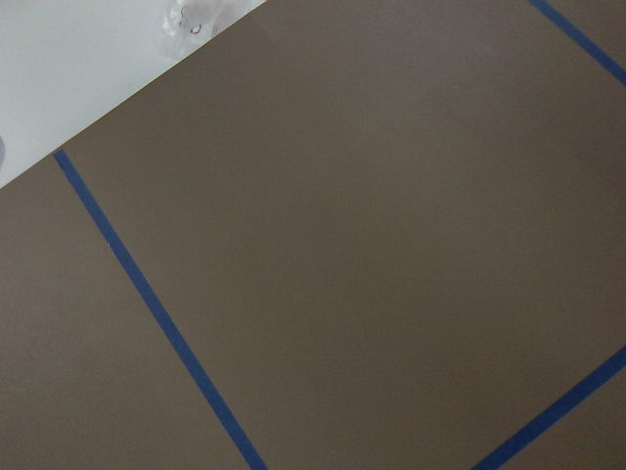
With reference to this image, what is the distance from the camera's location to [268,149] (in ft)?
1.249

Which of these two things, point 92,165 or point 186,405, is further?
point 92,165

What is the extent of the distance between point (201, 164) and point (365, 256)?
158 millimetres

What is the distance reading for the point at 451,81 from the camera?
378mm

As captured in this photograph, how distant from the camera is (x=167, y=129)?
39.5 cm

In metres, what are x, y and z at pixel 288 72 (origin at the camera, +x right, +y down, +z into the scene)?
(-0.022, -0.143, 0.395)

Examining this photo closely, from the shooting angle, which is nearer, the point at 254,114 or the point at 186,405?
the point at 186,405

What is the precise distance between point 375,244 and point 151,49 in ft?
1.246

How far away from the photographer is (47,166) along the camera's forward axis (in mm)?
398

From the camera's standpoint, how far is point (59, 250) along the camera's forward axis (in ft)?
1.246

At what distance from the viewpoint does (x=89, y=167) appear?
1.293 feet

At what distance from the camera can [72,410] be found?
34.9 cm

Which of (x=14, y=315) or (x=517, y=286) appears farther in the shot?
(x=14, y=315)

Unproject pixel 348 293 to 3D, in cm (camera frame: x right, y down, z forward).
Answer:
(2.7, 4.3, 34.8)

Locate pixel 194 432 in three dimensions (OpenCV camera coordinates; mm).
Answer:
(-88, 145, 336)

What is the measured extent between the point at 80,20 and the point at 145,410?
19.02 inches

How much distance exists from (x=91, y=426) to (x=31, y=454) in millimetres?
51

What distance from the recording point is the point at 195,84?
402 millimetres

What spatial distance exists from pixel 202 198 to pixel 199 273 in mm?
63

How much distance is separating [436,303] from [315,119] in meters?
0.179

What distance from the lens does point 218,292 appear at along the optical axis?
1.175 ft
